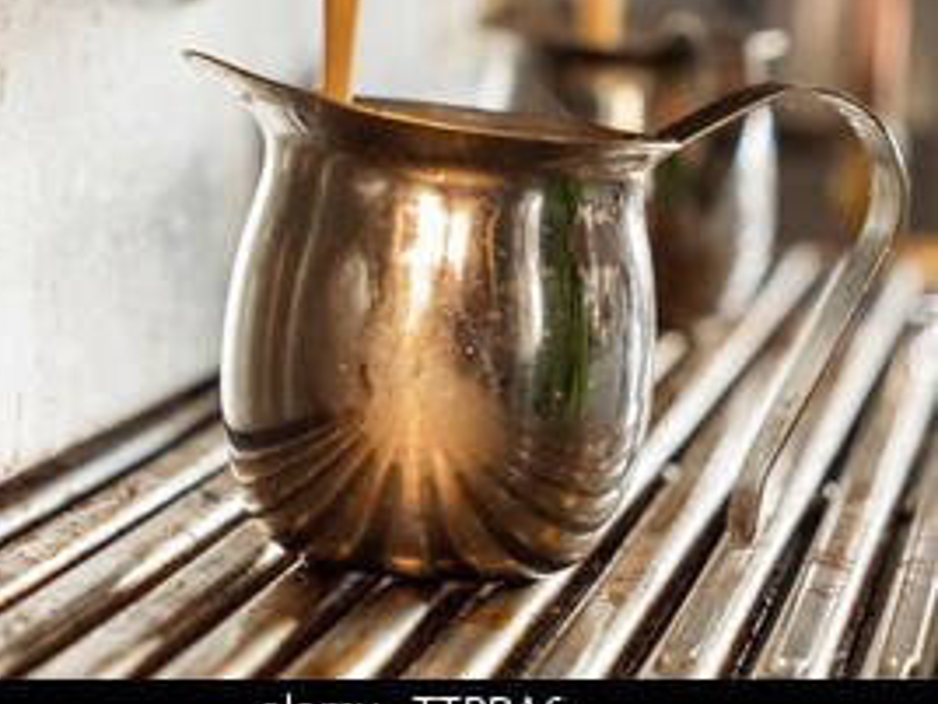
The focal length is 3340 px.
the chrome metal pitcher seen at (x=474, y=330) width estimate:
0.067 m.
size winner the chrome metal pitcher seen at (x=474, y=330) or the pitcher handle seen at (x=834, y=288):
The chrome metal pitcher.
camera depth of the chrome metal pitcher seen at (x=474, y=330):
0.460 m.
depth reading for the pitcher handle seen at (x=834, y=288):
0.501 m.
